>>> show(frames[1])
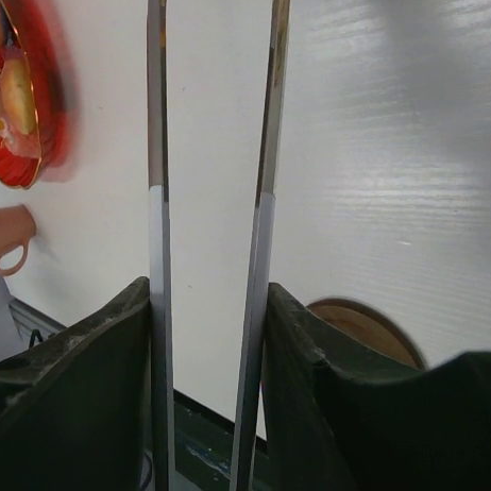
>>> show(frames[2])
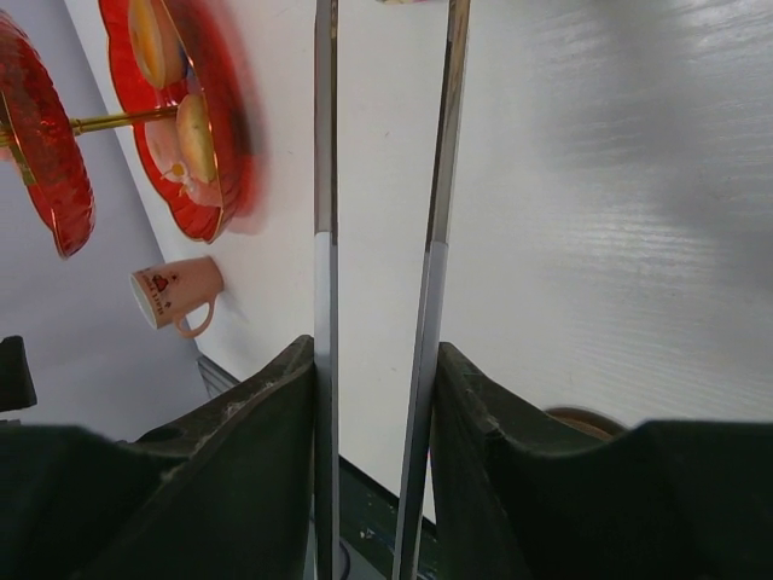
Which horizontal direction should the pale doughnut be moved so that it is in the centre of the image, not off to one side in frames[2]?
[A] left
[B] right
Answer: [B]
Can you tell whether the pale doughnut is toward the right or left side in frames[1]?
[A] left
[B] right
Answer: [A]
